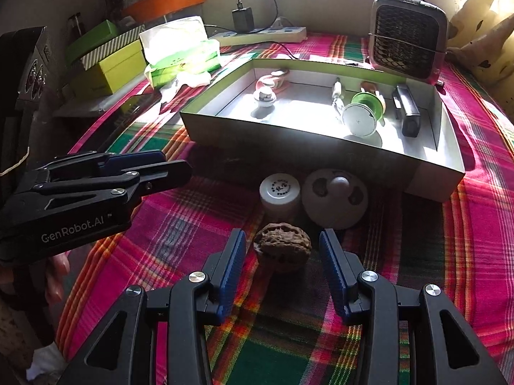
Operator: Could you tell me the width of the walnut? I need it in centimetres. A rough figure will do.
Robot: 3 cm
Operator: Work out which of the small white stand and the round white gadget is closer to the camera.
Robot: The round white gadget
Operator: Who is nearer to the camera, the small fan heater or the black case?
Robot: The black case
